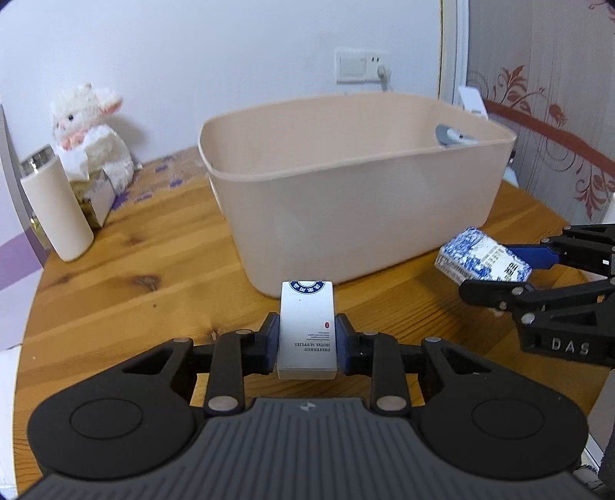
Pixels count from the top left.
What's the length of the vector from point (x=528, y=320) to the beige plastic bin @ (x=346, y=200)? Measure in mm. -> 124
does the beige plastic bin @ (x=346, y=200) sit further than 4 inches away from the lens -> Yes
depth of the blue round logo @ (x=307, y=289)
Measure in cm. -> 16.7
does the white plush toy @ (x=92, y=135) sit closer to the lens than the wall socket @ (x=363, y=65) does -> Yes
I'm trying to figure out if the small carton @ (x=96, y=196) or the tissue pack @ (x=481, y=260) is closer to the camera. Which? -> tissue pack
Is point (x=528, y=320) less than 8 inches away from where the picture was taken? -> Yes
